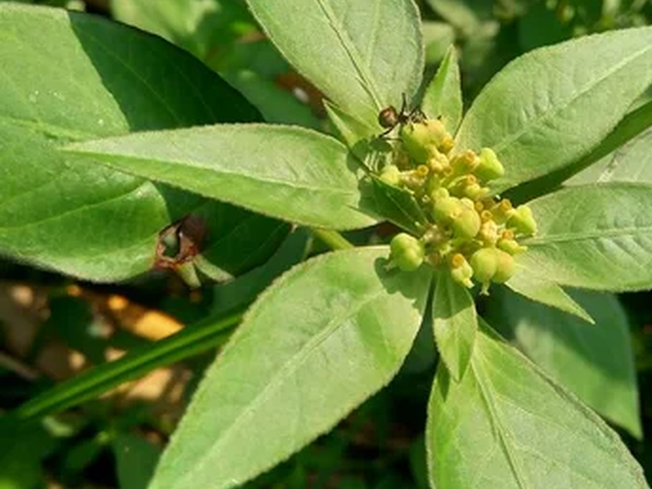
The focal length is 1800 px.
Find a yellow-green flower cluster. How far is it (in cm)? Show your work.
Pixel: (455, 209)
Edges: (406, 124), (499, 281)
Span in the image = sqrt((499 - 406)^2 + (281 - 124)^2) = 182 px
Physical span ≈ 2.0 cm
Distance from the camera = focal length * physical span / span in the image = 1800 * 2.0 / 182 = 19.8 cm
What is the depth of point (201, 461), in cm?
16.8
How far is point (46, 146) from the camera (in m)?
0.197
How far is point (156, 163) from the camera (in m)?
0.174
